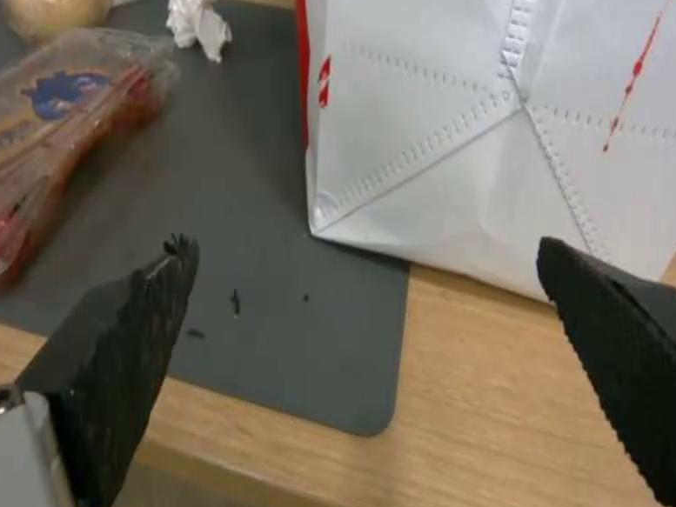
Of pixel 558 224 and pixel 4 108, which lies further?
pixel 4 108

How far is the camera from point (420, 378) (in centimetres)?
22.4

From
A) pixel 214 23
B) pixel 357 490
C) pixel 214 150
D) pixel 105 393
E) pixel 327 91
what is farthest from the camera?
pixel 214 23

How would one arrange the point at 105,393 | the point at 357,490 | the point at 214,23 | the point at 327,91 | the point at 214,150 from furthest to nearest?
the point at 214,23, the point at 214,150, the point at 327,91, the point at 357,490, the point at 105,393

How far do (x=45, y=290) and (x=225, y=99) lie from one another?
0.610 ft

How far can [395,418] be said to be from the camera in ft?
0.69

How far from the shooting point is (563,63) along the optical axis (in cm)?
18.7

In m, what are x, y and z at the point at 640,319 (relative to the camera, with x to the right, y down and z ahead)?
(0.062, 0.010, 0.086)

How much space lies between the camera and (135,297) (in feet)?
0.29

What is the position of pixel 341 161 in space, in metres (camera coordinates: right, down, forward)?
(0.002, -0.040, 0.247)

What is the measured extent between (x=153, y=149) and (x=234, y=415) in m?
0.19

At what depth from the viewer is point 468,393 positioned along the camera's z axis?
0.22 meters

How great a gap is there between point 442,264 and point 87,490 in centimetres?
20.9

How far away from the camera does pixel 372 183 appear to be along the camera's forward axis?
0.801 feet

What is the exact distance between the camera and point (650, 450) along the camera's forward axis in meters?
0.08

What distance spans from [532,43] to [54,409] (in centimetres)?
19.9

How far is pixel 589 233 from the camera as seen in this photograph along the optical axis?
0.22m

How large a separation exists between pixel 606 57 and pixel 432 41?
0.245 ft

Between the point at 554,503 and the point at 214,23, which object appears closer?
the point at 554,503

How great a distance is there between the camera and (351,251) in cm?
27.2

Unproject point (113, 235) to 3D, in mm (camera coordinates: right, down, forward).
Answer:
(-140, -9, 265)

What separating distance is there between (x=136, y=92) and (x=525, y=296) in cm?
29.8

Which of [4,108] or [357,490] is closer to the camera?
[357,490]
